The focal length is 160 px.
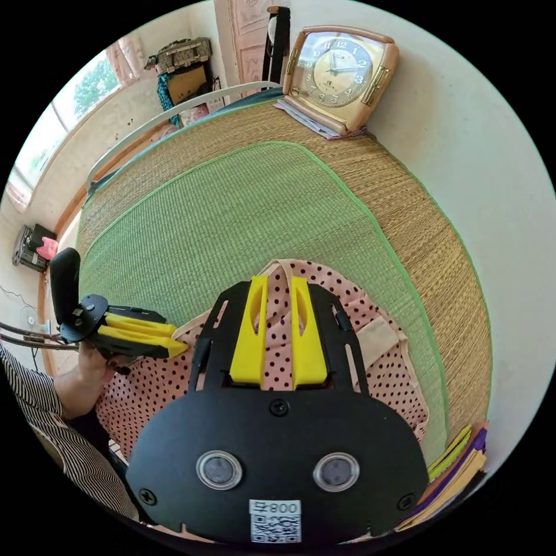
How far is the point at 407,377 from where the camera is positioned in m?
0.20

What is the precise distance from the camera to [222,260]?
24.9 centimetres

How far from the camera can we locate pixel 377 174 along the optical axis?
283 mm

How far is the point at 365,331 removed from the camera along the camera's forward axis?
0.680 feet

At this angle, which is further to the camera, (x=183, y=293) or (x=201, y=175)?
(x=201, y=175)

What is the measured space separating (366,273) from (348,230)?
0.254 ft

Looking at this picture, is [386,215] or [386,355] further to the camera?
[386,215]

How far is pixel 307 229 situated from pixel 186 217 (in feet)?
0.76

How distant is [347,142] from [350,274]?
14.34 inches

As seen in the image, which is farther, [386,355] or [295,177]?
[295,177]

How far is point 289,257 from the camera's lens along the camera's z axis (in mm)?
246

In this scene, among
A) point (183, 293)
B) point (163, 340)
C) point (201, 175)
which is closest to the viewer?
point (163, 340)

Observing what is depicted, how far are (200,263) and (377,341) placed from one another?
0.989 feet

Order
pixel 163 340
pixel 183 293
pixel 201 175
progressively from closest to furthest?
pixel 163 340, pixel 183 293, pixel 201 175

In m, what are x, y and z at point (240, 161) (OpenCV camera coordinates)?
(-0.091, -0.269, 0.300)

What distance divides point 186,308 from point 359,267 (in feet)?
0.93

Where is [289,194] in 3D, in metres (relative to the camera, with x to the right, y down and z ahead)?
(0.017, -0.161, 0.274)

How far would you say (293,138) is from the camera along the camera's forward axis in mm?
318

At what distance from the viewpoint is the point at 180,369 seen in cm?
19.5

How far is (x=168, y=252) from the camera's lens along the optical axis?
0.838ft

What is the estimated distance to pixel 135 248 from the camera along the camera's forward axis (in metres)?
0.26

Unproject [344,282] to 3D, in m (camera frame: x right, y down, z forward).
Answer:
(0.089, 0.000, 0.215)

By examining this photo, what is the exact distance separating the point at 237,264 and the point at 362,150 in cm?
41.9
